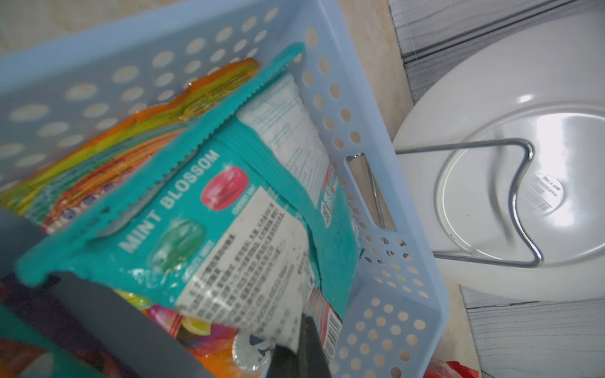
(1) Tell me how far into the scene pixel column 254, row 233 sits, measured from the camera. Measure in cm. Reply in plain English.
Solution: The depth of pixel column 254, row 233 is 7.8 cm.
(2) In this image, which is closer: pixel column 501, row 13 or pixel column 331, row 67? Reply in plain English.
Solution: Comparing pixel column 501, row 13 with pixel column 331, row 67, the nearer to the camera is pixel column 331, row 67.
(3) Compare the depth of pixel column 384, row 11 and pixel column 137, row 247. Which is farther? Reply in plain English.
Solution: Of pixel column 384, row 11 and pixel column 137, row 247, the one sitting further away is pixel column 384, row 11.
